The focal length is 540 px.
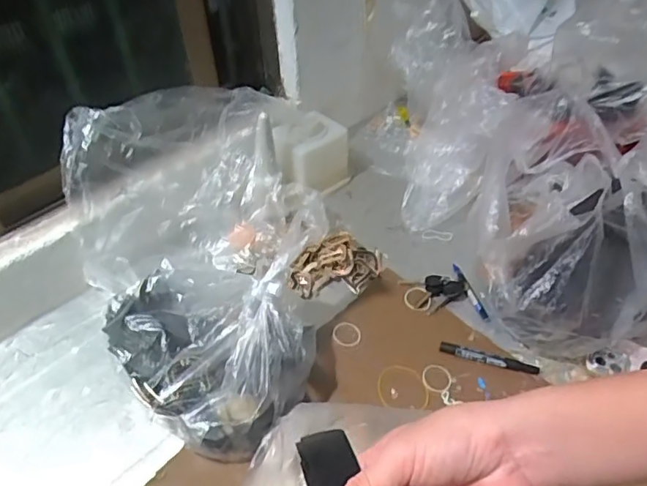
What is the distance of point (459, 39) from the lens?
3.357ft

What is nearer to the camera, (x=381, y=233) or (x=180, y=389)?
(x=180, y=389)

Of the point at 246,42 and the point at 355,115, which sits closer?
the point at 246,42

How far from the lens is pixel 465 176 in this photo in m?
0.935

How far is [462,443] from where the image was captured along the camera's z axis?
295mm

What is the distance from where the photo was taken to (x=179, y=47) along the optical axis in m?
0.930

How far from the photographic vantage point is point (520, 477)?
0.961 feet

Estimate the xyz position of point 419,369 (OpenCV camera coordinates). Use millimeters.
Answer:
(131, 173, 740)

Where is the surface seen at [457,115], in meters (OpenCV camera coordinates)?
(0.216, -0.206, 0.875)

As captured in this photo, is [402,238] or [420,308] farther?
[402,238]

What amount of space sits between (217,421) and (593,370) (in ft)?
1.626

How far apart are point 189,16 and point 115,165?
11.42 inches

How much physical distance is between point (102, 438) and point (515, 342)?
0.565m

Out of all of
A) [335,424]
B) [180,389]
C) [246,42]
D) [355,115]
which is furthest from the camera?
[355,115]

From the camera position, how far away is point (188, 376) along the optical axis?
0.667 m

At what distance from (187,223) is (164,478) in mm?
394

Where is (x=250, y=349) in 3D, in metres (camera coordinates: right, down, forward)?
(-0.089, 0.131, 0.665)

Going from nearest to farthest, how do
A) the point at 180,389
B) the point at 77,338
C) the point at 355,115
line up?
the point at 180,389
the point at 77,338
the point at 355,115

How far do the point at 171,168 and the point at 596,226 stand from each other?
0.628 metres

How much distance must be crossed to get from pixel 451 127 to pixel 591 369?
0.426 meters

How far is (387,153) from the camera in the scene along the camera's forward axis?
3.660ft

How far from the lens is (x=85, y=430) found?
695mm

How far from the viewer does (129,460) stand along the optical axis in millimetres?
665
